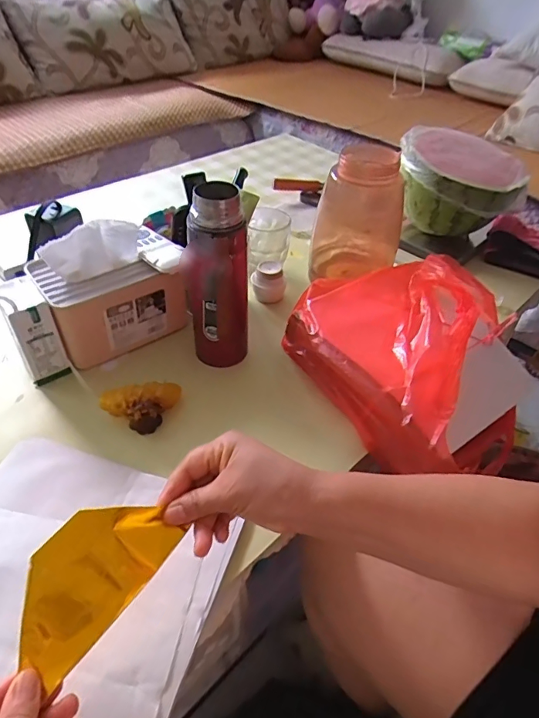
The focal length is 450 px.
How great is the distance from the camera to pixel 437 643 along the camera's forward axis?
403 millimetres

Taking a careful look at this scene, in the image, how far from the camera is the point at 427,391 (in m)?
0.480

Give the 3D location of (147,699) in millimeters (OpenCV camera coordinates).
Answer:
(-87, 244, 326)

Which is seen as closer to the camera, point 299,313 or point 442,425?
point 442,425

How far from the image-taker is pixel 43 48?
1503 millimetres

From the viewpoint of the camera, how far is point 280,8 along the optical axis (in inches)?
77.41

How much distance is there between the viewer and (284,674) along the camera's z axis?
73.7 centimetres

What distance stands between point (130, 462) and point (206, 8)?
1992 mm

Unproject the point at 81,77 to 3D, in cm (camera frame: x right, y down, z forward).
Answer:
(-64.4, -96.4, 155.7)

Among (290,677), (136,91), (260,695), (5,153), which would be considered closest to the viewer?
(260,695)

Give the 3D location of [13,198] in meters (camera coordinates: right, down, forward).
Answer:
(-0.671, -0.422, 1.192)

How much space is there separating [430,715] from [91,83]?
190.9 centimetres

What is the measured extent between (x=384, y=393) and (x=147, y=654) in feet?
0.998

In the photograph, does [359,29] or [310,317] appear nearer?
[310,317]

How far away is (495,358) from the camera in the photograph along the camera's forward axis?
2.847 feet

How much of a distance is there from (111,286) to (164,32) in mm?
1588

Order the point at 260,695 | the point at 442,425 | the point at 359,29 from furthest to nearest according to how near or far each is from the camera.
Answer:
the point at 359,29
the point at 260,695
the point at 442,425

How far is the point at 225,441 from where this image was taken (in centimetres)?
37.0

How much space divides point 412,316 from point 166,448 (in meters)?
0.317

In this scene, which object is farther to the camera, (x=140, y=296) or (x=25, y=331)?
(x=140, y=296)

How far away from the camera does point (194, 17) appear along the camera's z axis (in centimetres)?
177.0

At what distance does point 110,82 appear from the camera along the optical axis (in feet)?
5.339

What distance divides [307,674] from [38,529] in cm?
55.4
